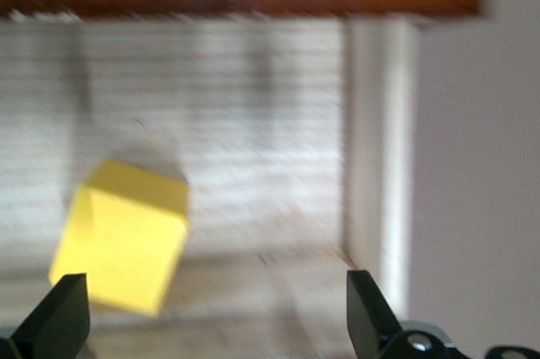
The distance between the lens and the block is nineteen centimetres.
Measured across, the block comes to five centimetres.
